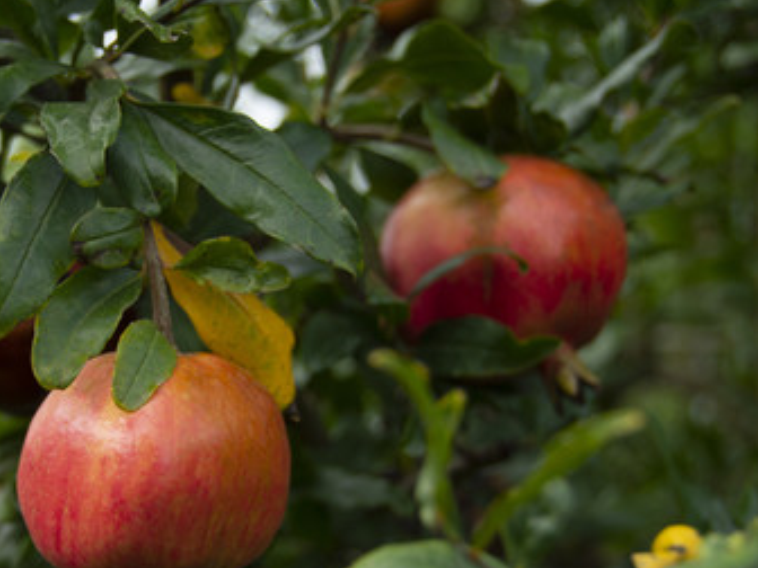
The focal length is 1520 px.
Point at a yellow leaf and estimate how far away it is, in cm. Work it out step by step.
Pixel: (235, 325)
Opposite edges: (154, 237), (292, 382)
Size in pixels = sqrt((292 - 154)**2 + (382 - 237)**2) = 200 px
Actual size ~ 6.5 cm
Depth = focal length * actual size / size in pixels = 1520 * 6.5 / 200 = 49.4 cm
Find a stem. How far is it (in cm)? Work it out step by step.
Pixel: (159, 285)
Opposite edges: (147, 222), (172, 345)
Size in pixels = sqrt((172 - 147)**2 + (345 - 222)**2) = 126 px
Actual size ~ 4.0 cm
Depth = focal length * actual size / size in pixels = 1520 * 4.0 / 126 = 48.3 cm
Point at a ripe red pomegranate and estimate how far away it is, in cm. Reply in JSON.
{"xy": [152, 490], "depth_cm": 43.9}
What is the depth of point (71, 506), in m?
0.448
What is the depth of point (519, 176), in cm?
56.0
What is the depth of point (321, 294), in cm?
59.2
